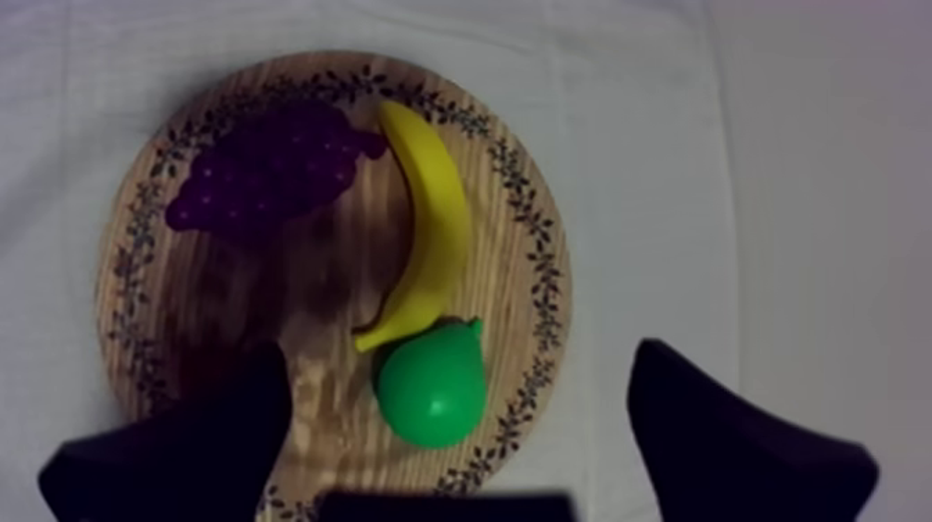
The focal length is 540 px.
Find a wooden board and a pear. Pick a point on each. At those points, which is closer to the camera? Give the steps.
Wooden board: pixel (124, 278), depth ≈ 25.2 cm
Pear: pixel (434, 385), depth ≈ 28.7 cm
Comparison: 25.2 < 28.7
Closer: wooden board
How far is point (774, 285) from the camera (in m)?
0.45
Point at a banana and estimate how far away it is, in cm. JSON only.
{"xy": [429, 236], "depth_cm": 30.6}
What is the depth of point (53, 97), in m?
0.23
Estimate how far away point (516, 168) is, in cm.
35.5
